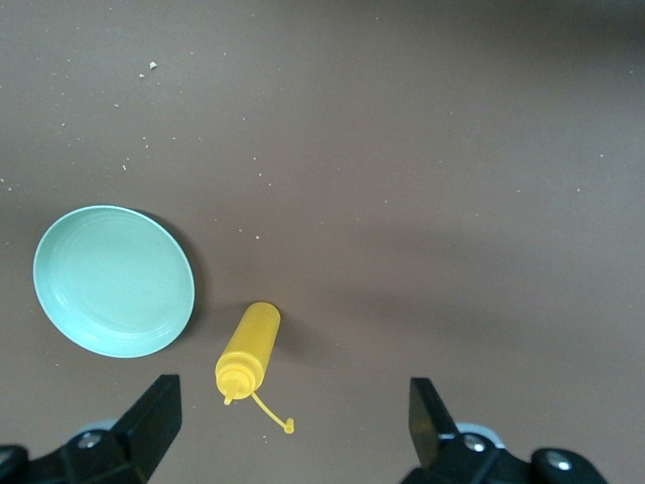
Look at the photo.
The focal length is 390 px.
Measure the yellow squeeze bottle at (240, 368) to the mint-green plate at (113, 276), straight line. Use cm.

24.8

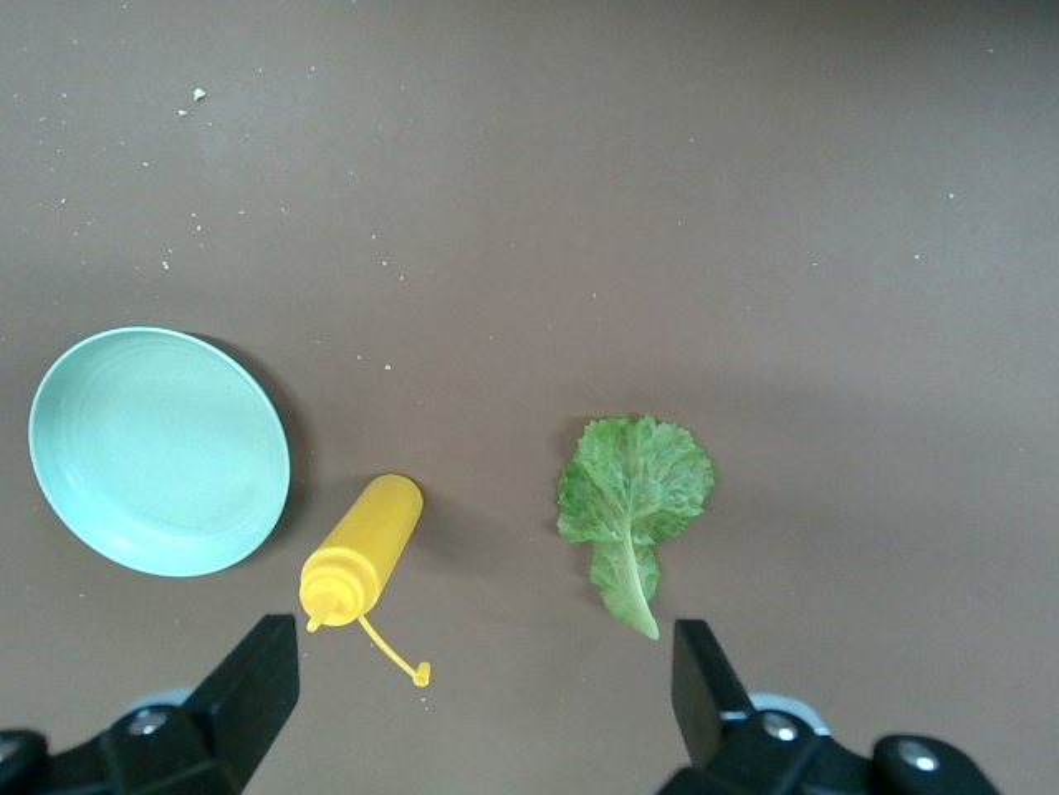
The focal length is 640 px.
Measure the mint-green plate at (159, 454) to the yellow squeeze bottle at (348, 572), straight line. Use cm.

24.8

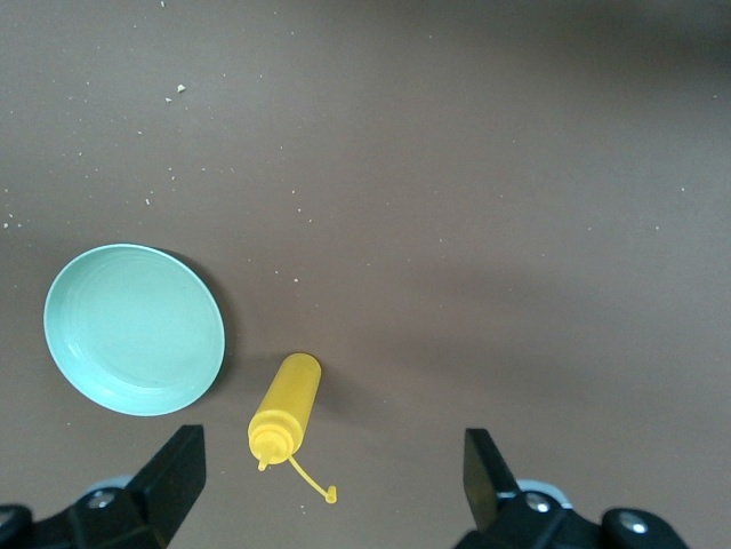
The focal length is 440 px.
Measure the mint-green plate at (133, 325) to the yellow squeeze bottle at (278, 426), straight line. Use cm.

24.7

